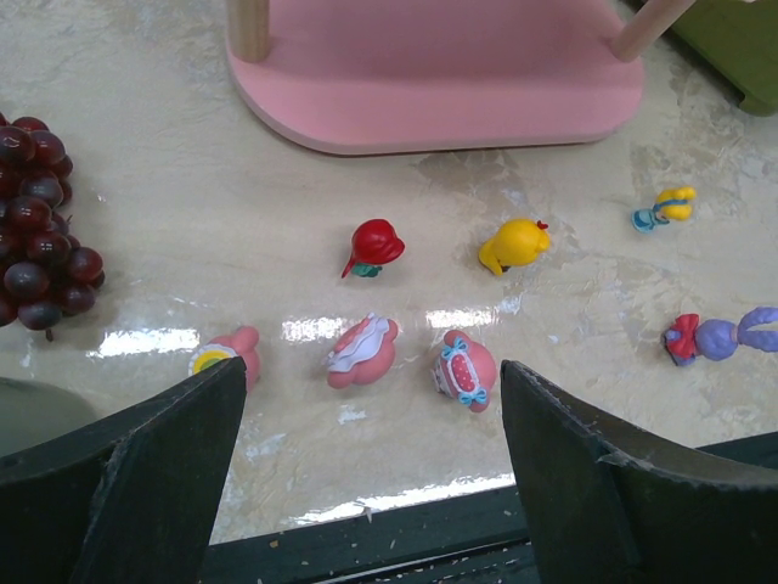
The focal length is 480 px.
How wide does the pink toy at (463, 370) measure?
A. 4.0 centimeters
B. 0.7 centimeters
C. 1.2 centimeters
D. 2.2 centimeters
A

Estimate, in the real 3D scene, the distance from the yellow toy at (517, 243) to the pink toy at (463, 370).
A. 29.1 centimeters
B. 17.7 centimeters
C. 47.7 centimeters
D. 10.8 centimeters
D

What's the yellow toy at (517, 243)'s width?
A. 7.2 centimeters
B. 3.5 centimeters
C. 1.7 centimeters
B

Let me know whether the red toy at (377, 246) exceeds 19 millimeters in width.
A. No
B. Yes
B

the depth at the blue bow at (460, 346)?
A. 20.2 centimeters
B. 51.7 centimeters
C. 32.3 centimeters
C

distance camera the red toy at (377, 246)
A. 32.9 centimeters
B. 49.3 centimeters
A

